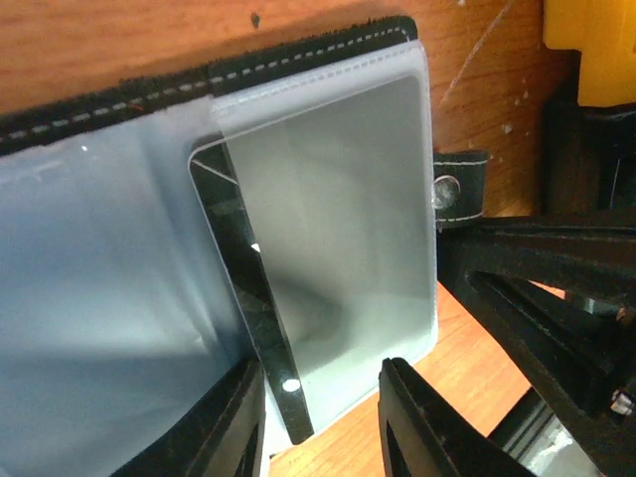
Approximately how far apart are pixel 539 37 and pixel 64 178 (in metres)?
0.159

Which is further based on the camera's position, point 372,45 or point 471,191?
point 471,191

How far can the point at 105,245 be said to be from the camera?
0.212ft

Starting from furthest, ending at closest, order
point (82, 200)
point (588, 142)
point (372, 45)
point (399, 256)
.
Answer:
point (588, 142) → point (399, 256) → point (372, 45) → point (82, 200)

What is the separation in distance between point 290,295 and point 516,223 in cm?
7.5

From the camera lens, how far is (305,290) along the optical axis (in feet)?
0.287

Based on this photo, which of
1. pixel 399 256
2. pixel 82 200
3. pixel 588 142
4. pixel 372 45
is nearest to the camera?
pixel 82 200

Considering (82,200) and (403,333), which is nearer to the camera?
(82,200)

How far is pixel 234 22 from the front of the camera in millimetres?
72

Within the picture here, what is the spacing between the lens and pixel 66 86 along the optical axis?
59 millimetres

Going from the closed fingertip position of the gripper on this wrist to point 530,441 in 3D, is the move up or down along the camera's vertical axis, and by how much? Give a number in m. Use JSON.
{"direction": "down", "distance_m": 0.130}

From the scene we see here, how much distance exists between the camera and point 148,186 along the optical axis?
0.064m

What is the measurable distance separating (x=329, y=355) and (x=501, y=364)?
0.538ft

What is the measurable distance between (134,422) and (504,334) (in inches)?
3.98

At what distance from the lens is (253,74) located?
0.071 m

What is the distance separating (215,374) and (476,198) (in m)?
0.085

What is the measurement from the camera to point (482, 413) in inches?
8.89

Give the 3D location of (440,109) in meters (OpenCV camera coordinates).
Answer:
(0.038, -0.040, 0.118)

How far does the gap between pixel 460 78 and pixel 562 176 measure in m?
0.070

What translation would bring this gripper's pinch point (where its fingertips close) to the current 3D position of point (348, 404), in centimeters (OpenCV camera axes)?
(0.8, 1.3, 1.7)

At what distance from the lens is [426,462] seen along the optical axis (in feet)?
0.197

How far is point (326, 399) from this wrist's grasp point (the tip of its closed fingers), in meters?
0.014

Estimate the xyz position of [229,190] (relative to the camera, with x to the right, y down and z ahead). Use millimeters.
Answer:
(-15, -9, 69)

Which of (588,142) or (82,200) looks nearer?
(82,200)

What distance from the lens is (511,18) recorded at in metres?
0.126

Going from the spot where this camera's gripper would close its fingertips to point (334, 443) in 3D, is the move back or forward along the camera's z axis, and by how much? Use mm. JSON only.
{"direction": "forward", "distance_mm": 42}

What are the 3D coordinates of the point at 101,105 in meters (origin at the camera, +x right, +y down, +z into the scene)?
(-0.033, -0.021, 0.061)
